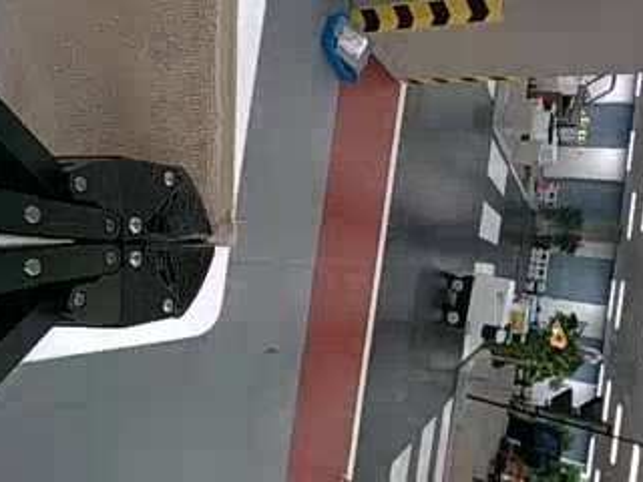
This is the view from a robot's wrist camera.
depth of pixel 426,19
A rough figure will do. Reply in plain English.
In camera coordinates, pixel 426,19 has a depth of 2.15m.
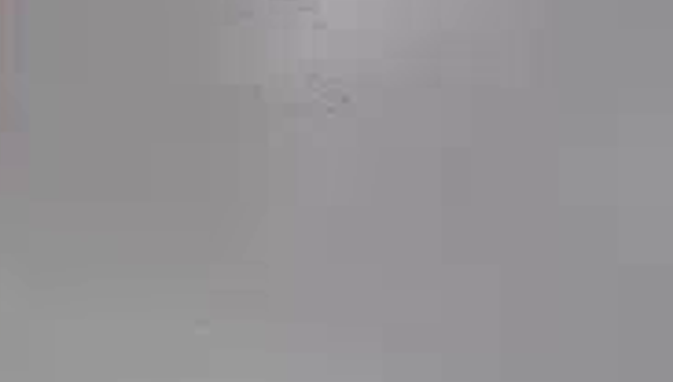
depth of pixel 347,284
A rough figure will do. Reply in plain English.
In camera coordinates, pixel 347,284 has a depth of 0.29m.
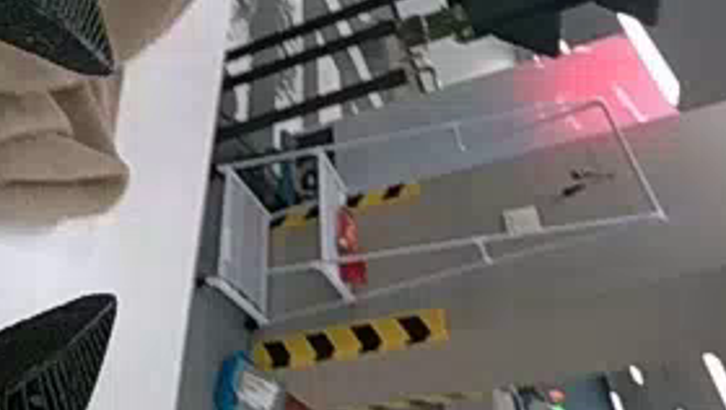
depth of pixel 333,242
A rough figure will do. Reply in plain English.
In camera coordinates, pixel 333,242 has a depth of 2.13m.
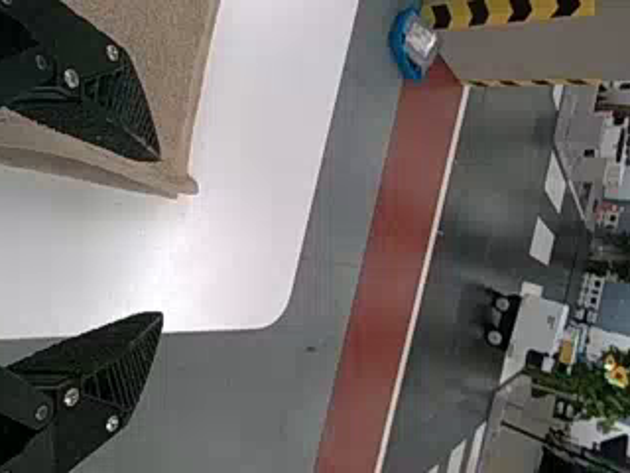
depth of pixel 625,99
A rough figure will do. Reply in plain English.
In camera coordinates, pixel 625,99 has a depth of 7.91m.
